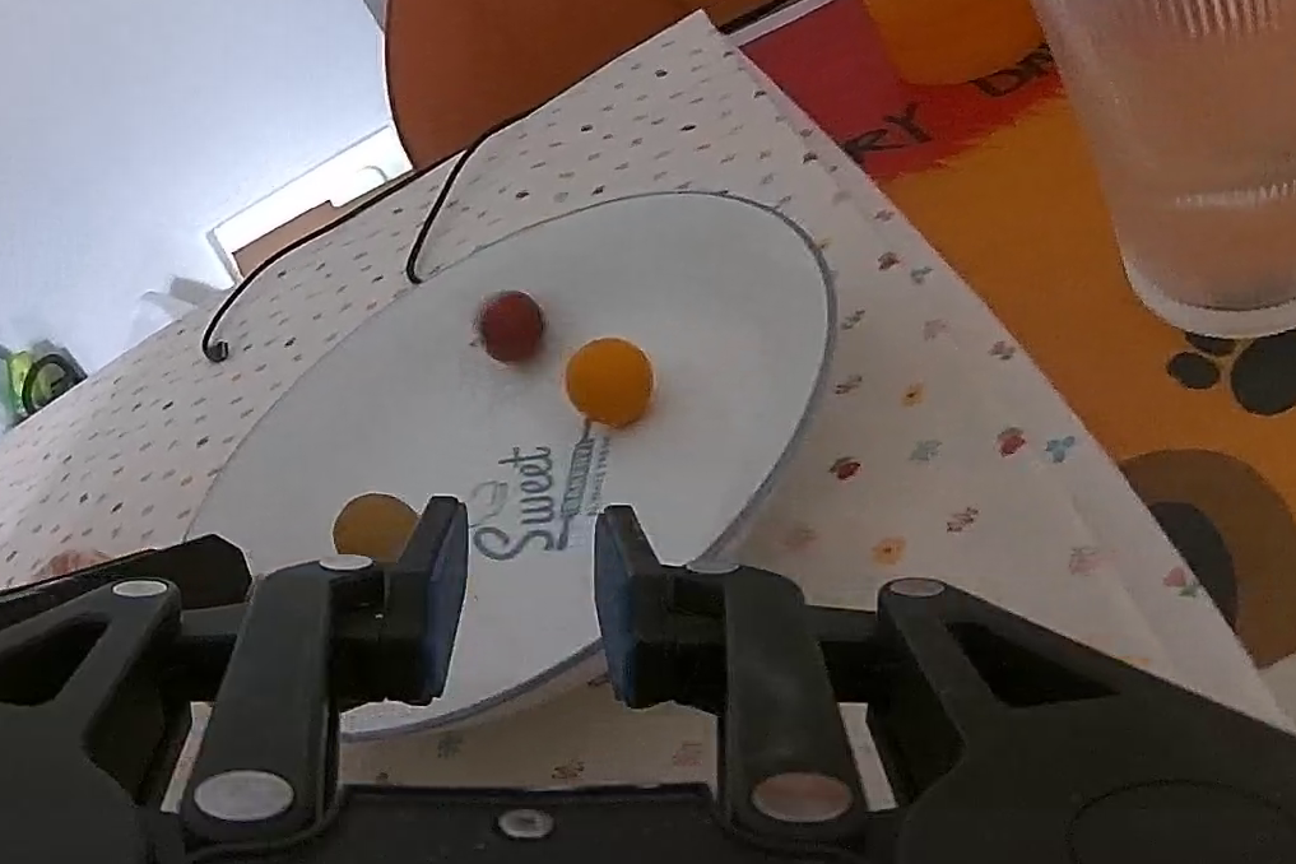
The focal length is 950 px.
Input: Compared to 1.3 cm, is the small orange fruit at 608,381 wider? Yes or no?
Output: yes
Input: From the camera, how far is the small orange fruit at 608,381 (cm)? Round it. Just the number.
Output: 27
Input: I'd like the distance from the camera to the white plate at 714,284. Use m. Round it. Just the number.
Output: 0.28
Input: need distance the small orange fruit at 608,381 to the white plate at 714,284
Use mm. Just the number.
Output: 43
